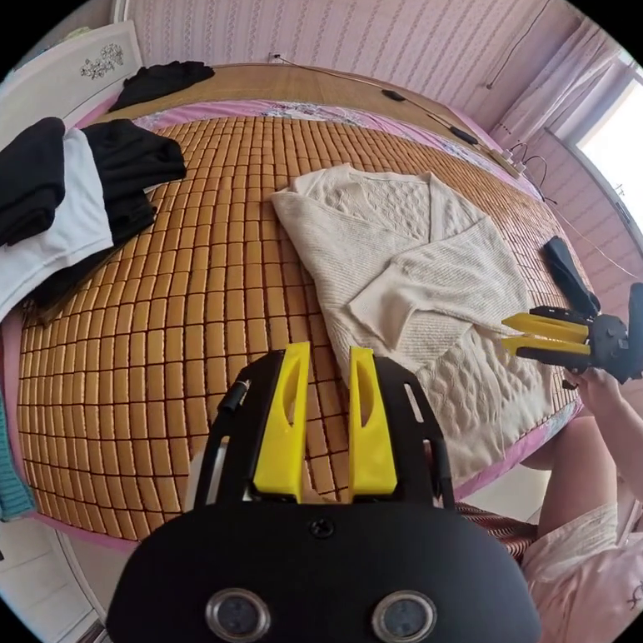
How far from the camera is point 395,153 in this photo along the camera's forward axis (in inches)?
20.00

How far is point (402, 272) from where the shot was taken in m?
0.326

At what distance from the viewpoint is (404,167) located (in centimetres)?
48.1

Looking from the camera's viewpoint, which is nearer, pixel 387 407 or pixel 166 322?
pixel 387 407

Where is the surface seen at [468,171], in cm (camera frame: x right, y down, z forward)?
(48.4, -52.2, 60.8)

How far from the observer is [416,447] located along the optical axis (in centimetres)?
6.5

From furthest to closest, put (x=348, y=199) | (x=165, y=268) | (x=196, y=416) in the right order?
(x=348, y=199) > (x=165, y=268) > (x=196, y=416)

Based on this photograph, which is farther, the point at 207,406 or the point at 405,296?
the point at 405,296

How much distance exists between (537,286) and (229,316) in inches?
27.00

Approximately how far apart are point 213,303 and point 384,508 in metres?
0.268

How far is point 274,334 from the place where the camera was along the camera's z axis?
0.856ft

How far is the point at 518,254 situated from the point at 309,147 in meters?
0.584

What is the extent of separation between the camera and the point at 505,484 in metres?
0.717

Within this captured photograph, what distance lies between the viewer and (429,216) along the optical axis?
0.419m

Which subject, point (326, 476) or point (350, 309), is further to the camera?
point (350, 309)

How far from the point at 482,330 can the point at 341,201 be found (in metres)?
0.311

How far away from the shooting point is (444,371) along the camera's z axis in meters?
0.272

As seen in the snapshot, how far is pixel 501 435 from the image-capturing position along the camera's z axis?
0.251m

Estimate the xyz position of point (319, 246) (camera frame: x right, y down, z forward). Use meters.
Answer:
(-0.003, -0.097, 0.296)

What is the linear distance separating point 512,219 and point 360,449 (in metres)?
0.846

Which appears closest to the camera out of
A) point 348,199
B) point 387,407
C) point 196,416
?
point 387,407

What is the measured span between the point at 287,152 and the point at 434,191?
1.089 ft

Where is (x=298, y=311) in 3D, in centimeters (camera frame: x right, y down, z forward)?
(-2.7, -1.2, 27.7)
